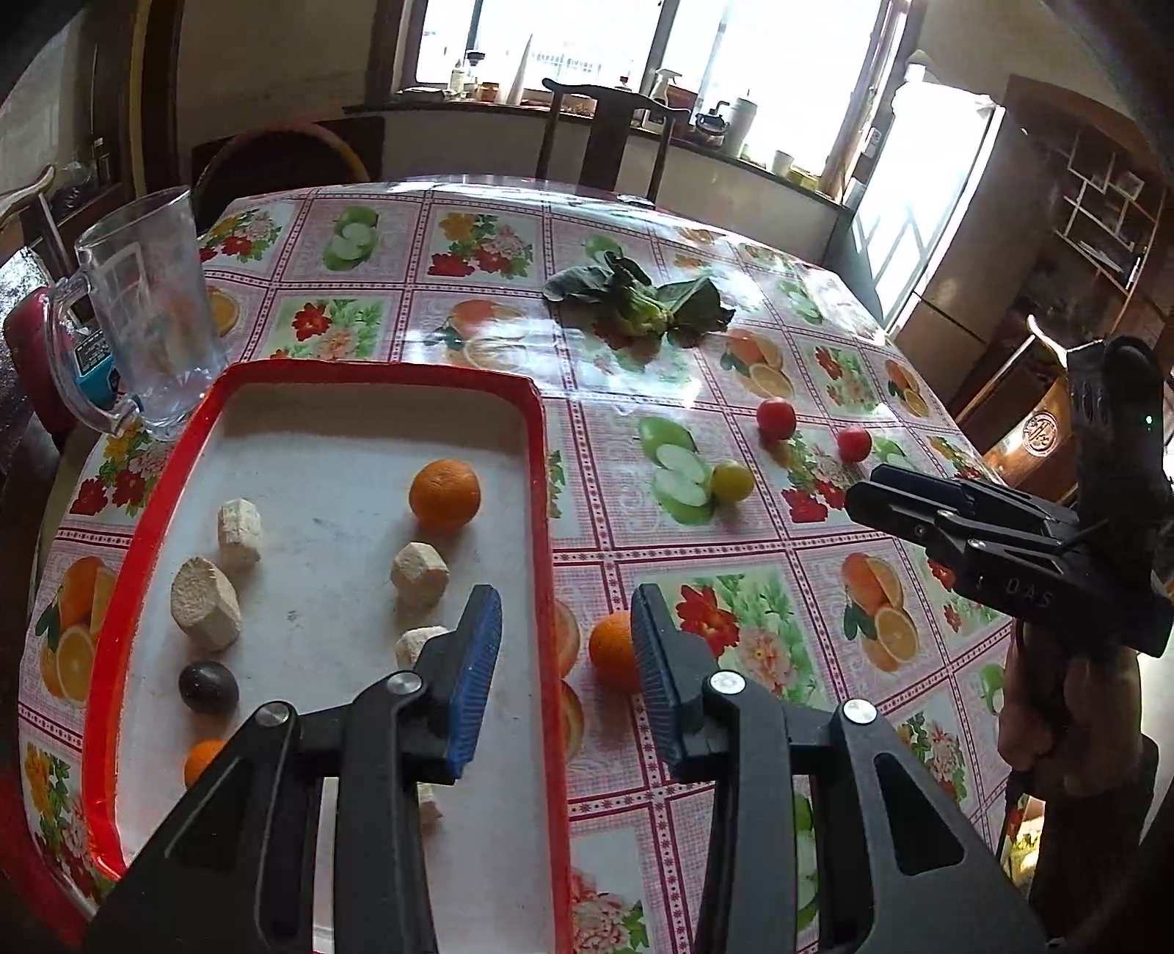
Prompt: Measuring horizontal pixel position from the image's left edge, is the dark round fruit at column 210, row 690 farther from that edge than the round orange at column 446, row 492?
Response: no

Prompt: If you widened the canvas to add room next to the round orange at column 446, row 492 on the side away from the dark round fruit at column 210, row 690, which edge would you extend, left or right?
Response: right

